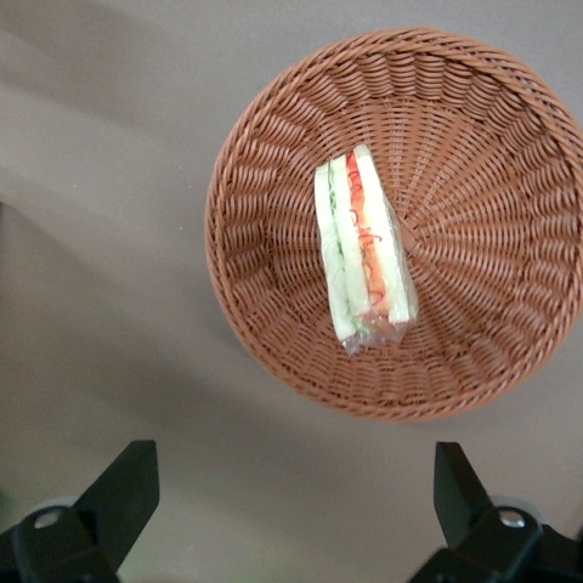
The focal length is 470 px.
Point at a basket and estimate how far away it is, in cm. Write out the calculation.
Location: (491, 159)
Endpoints: (403, 29), (403, 419)
Size in pixels = 419 - 29 = 390 px
Actual size ≈ 28.9 cm
Depth = focal length × actual size / size in pixels = 470 × 28.9 / 390 = 34.8 cm
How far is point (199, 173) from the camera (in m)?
0.410
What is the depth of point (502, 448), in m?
0.446
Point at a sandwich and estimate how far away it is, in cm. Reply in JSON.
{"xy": [363, 248], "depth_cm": 31.4}
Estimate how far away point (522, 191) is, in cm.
36.9
